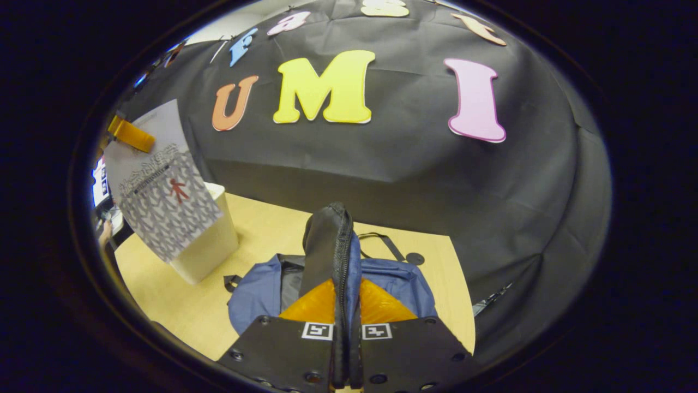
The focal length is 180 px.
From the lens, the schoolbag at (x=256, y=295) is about 10.0 inches away.
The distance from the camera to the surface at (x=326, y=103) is 17.6 inches.
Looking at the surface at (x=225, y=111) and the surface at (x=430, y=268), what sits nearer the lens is the surface at (x=430, y=268).
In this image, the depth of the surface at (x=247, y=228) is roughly 20.2 inches.
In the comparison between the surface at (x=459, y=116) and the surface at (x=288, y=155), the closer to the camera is the surface at (x=459, y=116).
